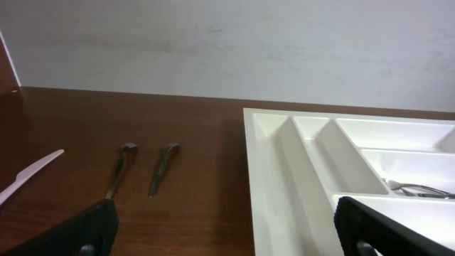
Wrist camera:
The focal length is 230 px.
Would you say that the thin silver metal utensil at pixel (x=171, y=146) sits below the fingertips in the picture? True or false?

false

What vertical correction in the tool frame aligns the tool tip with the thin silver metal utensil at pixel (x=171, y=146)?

5.6 in down

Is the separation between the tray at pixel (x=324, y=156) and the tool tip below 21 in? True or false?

true

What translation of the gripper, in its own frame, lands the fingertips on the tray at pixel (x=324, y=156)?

7.0 in right / 6.4 in down / 11.5 in forward

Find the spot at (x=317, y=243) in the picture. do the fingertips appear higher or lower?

higher

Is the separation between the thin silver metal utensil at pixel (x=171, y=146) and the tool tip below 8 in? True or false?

false

